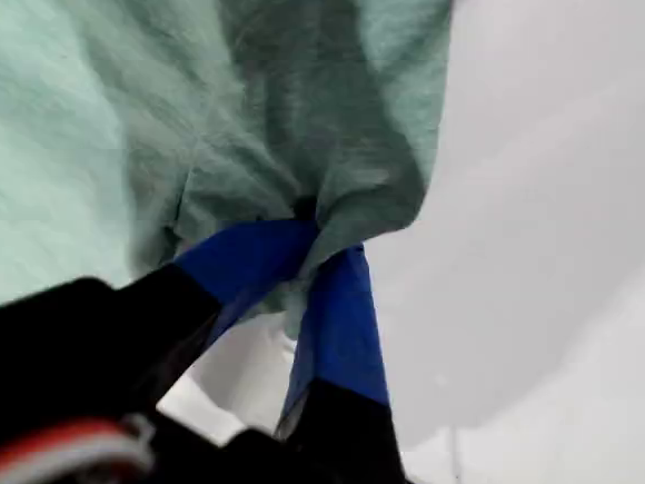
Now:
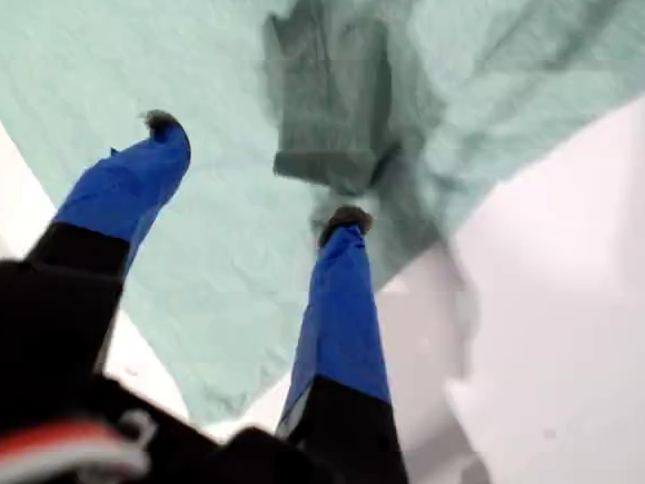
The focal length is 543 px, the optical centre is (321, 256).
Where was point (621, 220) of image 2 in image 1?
out of view
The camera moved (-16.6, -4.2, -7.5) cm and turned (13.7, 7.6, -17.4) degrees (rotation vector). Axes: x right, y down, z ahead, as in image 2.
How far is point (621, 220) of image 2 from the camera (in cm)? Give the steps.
Match in image 1: out of view, so can't triangulate
Estimated depth ≈ 21.4 cm
